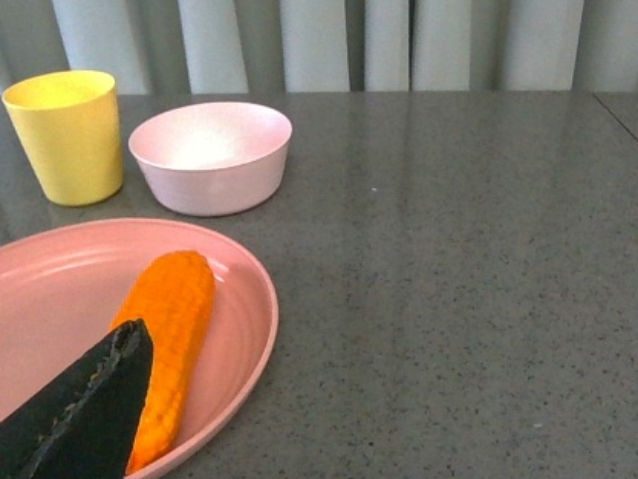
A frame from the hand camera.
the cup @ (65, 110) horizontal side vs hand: left
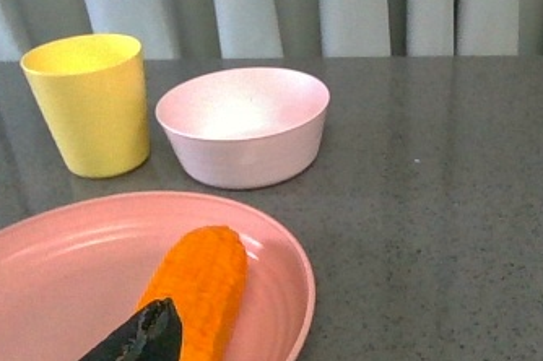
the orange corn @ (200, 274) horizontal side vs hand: left
